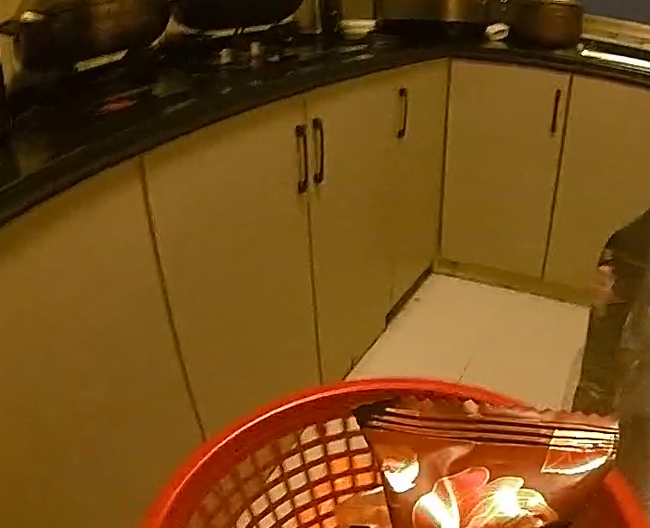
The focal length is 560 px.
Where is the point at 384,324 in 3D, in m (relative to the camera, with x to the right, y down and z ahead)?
(0.168, 0.169, 1.553)

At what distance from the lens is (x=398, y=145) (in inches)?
54.11

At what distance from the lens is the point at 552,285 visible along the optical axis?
166.0cm

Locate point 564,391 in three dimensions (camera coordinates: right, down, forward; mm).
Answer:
(611, 315, 1299)

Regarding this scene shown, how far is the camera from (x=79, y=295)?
627 mm

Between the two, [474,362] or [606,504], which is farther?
[474,362]

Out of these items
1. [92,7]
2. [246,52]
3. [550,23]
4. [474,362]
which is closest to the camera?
[92,7]

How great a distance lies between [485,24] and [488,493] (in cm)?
174.2

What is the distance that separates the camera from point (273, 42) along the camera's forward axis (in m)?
1.237

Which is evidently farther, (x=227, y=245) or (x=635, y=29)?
(x=635, y=29)

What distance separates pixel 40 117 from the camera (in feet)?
2.626

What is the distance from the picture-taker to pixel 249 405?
39.60 inches

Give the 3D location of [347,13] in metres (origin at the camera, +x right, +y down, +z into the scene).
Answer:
(0.031, -0.827, 1.698)

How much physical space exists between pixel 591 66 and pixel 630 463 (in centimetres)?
141.6

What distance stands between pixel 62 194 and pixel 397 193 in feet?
3.229

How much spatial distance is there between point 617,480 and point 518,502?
0.152 meters

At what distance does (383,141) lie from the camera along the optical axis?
1297 mm

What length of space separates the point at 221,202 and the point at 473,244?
111.3cm

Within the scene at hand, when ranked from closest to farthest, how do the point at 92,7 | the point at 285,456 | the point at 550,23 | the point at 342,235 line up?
the point at 285,456
the point at 92,7
the point at 342,235
the point at 550,23

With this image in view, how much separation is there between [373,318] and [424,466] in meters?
1.406

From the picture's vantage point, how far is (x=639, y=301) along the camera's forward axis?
41.3cm

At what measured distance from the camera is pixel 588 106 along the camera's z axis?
138.6cm

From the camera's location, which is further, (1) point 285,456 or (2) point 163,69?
(2) point 163,69
